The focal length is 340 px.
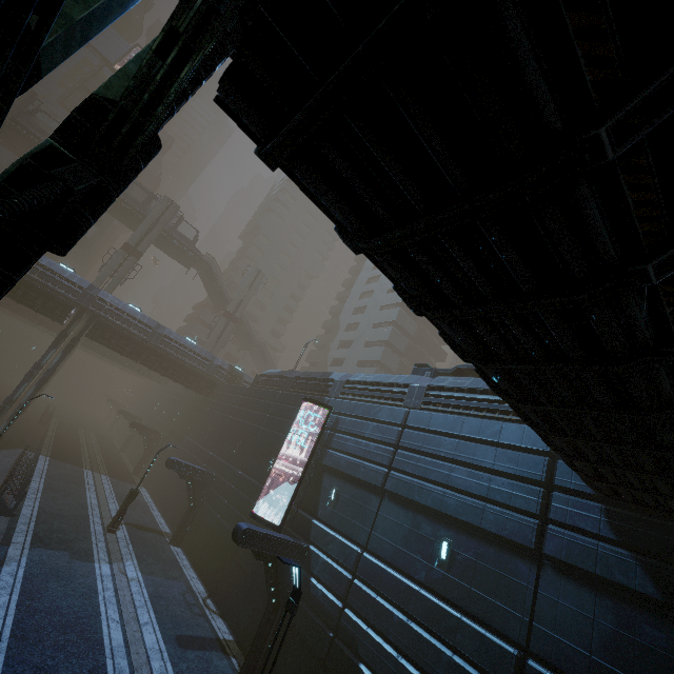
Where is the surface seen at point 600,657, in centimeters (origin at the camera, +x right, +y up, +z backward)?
(602, -732, -770)

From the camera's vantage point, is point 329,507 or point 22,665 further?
point 329,507

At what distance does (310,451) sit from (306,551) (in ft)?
16.1

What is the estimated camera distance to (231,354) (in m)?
60.4

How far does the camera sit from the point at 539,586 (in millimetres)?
9094

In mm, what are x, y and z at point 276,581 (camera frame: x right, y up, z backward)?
(-2530, -10229, -14078)

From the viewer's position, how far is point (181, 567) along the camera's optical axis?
65.8ft

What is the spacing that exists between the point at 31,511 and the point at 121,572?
22.3ft

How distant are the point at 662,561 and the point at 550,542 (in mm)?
2273

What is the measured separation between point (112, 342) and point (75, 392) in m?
59.2

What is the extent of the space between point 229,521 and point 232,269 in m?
53.2

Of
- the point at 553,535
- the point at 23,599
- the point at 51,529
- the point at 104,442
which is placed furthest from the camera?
the point at 104,442

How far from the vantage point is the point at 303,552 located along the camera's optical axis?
14.8 meters

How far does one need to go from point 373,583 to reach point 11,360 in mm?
86986

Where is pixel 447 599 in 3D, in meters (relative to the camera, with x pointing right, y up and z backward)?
(3.46, -8.27, -10.61)

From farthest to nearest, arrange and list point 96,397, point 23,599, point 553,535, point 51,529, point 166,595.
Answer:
point 96,397 → point 51,529 → point 166,595 → point 23,599 → point 553,535

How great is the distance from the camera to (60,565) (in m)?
14.9

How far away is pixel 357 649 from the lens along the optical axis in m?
11.3

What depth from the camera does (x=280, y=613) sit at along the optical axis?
1392 centimetres

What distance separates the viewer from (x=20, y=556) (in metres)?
14.2

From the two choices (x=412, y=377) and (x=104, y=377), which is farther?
(x=104, y=377)

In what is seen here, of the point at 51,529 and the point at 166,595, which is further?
the point at 51,529

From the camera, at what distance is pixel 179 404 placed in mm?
40438
